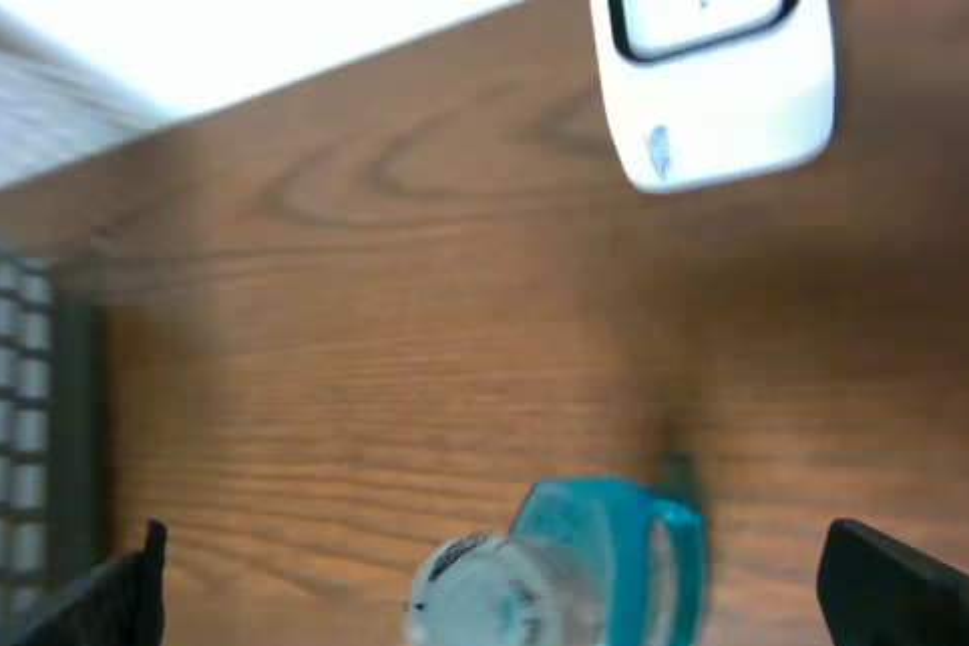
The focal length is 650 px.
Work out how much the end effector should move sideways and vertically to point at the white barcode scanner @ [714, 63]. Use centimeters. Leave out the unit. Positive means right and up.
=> [9.4, 7.1]
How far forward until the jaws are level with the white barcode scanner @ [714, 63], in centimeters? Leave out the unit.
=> 20.8
